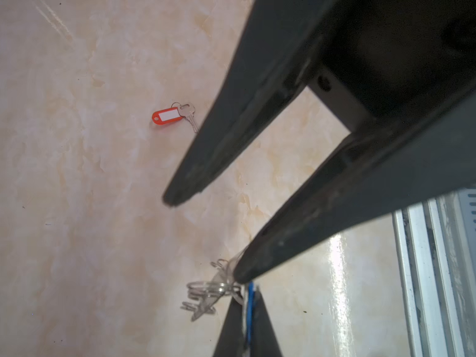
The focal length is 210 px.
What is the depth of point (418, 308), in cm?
26.4
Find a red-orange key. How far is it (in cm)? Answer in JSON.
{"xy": [166, 116], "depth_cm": 32.0}
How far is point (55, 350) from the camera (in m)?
0.263
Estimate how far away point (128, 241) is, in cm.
29.0
